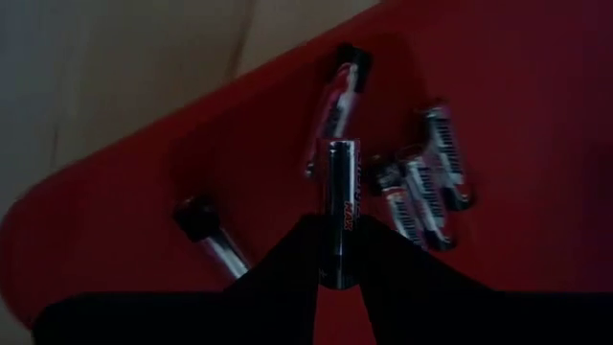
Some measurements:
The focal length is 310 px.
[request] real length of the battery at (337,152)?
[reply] It's 45 millimetres long.
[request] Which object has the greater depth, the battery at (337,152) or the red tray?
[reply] The red tray is further.
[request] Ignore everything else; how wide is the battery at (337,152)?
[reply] Something like 11 millimetres.
